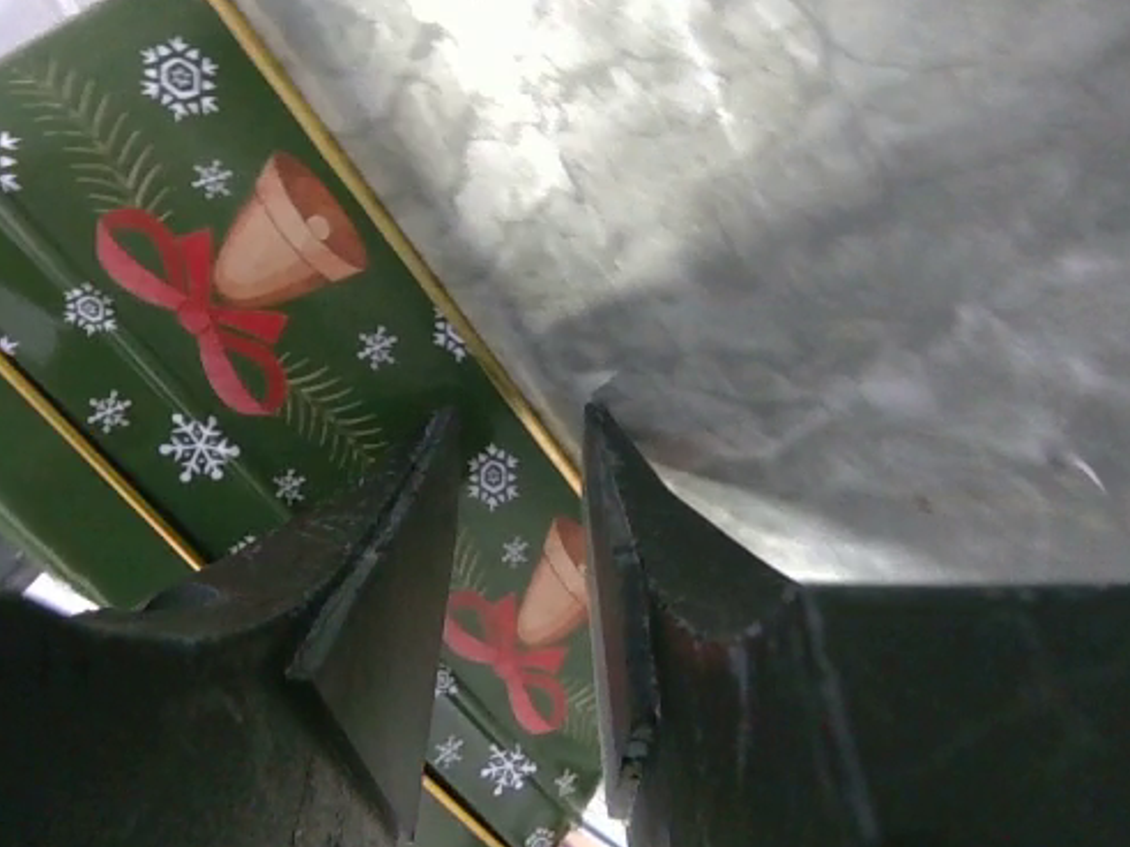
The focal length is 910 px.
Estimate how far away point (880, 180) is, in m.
0.078
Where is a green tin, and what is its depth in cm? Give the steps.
Pixel: (104, 277)
Endpoints: (89, 592), (443, 297)
Size in pixels = sqrt((443 - 89)**2 + (592 - 297)**2) = 461 px
True size ~ 6.6 cm
Depth = focal length * true size / size in pixels = 910 * 6.6 / 461 = 13.0 cm
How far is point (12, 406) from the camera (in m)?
0.117
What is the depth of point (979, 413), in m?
0.090
